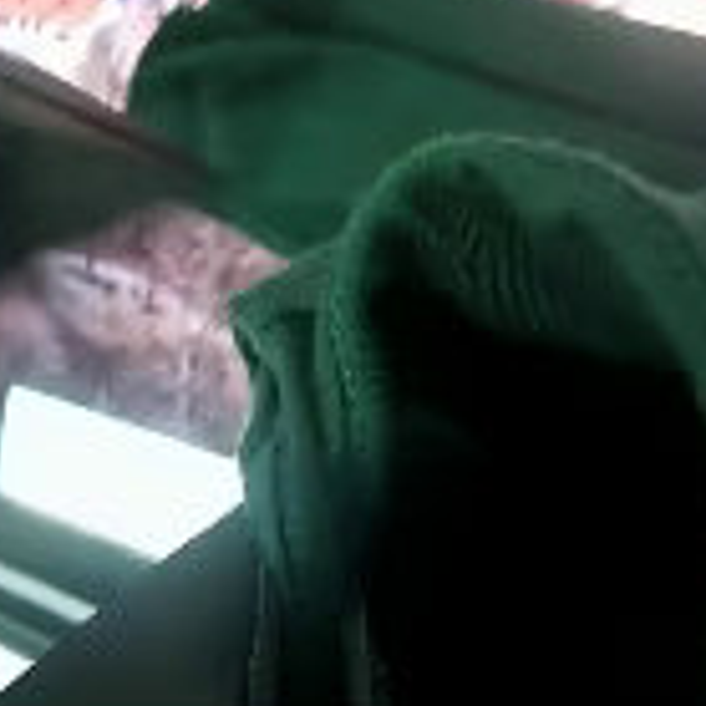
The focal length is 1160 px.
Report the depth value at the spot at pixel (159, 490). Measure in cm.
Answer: ~57.3 cm
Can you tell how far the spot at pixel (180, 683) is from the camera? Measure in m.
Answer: ~0.103 m
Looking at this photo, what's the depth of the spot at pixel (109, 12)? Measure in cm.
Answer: ~58.0 cm
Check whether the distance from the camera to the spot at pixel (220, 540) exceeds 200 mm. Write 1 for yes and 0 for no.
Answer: 0
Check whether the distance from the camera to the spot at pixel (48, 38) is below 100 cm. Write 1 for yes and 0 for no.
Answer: 1
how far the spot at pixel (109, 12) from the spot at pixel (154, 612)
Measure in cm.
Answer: ~51.4 cm
